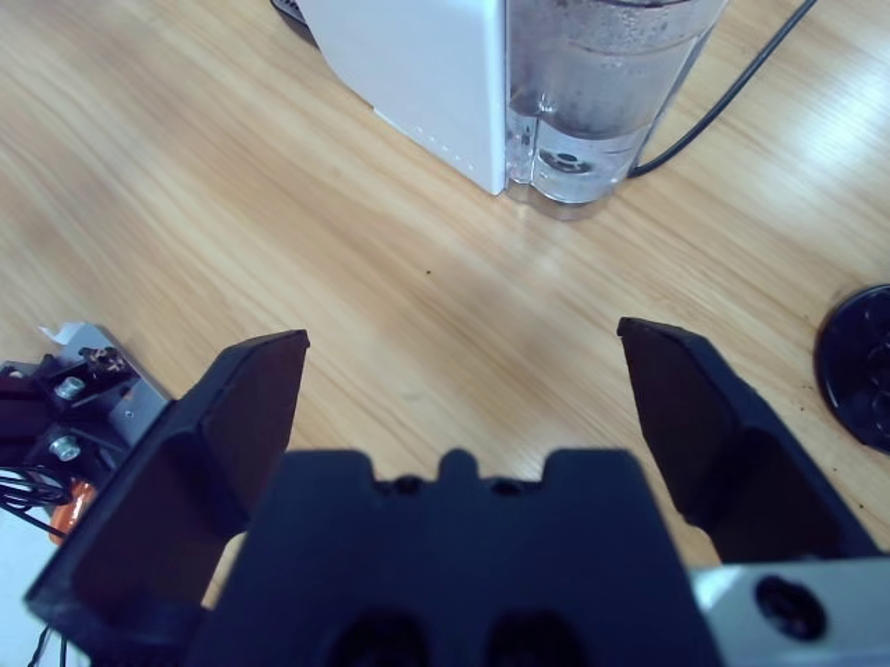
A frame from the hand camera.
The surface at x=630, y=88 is 12.3 cm above the table.
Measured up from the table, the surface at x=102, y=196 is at 0.0 cm.
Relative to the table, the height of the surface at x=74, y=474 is 2.6 cm.
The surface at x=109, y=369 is 2.7 cm above the table.
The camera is 28.6 cm above the table.
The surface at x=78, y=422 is 3.4 cm above the table.
